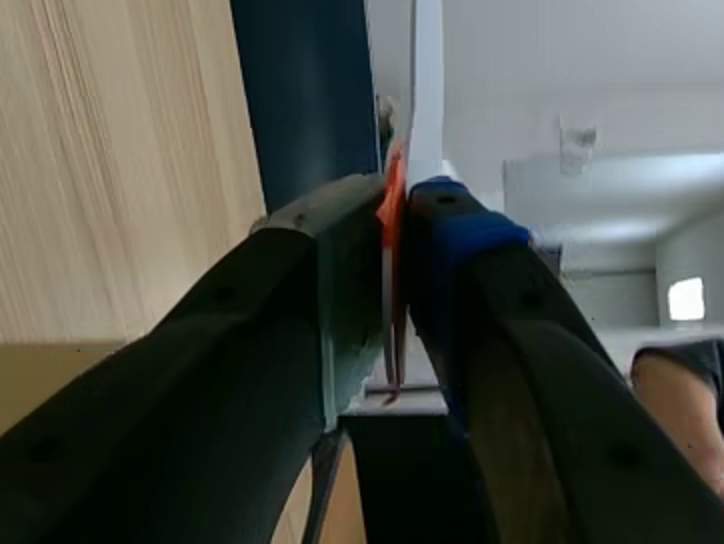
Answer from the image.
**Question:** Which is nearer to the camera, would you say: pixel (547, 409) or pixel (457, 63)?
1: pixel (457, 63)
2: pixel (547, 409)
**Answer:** 2

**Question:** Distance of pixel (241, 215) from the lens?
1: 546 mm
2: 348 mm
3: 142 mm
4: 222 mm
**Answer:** 1

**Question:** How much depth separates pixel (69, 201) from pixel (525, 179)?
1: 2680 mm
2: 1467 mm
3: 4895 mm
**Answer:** 1

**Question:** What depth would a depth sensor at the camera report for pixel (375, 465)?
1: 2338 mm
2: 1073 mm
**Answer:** 2

